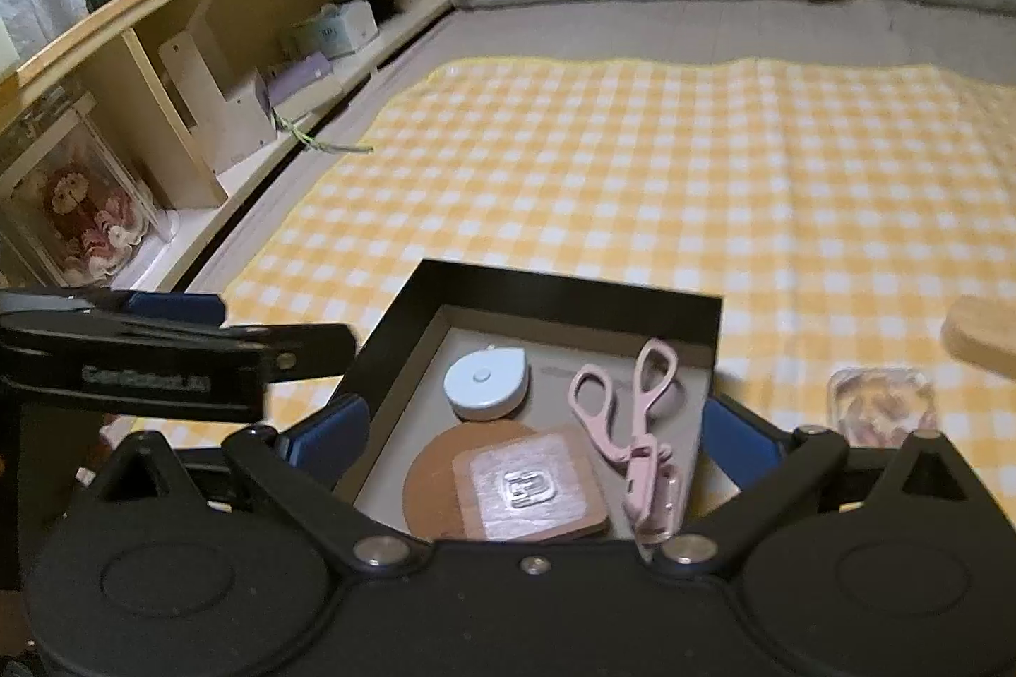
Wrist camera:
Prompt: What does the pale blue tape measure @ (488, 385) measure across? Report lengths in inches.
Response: 2.2in

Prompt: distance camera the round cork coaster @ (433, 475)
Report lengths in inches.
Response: 11.5in

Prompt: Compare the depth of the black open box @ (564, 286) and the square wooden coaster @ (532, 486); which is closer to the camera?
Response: The square wooden coaster

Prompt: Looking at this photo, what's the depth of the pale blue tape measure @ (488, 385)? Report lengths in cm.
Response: 32.4cm

